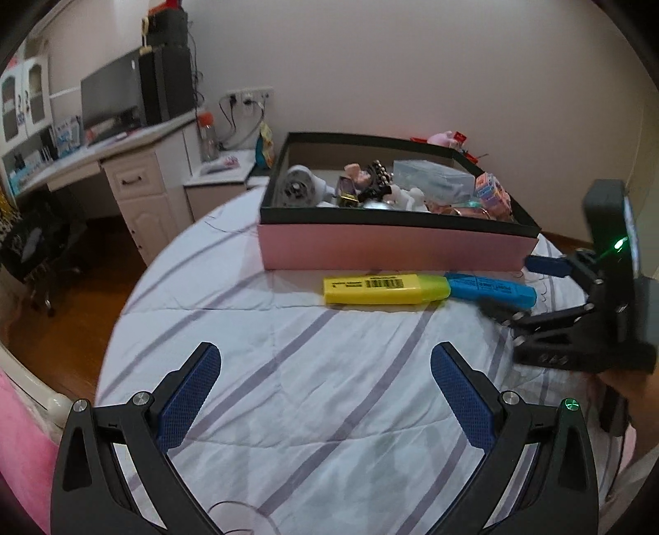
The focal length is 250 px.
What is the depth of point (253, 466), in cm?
10.2
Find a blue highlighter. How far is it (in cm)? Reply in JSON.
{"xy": [465, 287], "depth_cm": 18.9}
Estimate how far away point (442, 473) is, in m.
0.10
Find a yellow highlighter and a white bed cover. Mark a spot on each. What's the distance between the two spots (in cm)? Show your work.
Yellow highlighter: pixel (371, 288), depth ~ 18.4 cm
White bed cover: pixel (325, 426), depth ~ 12.2 cm
Offset in the image plane ~ 8.1 cm
Depth offset = 18.4 - 12.2 = 6.2 cm
Distance = sqrt(offset in the image plane**2 + depth offset**2) = sqrt(8.1**2 + 6.2**2) = 10.2 cm
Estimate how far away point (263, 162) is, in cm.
109.4
